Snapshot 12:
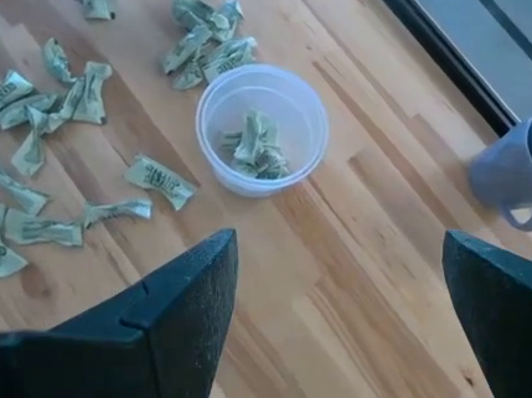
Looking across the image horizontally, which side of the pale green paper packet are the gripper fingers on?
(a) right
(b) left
(a)
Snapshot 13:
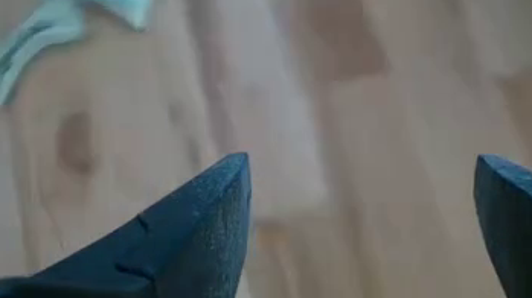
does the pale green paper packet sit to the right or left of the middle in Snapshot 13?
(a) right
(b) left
(b)
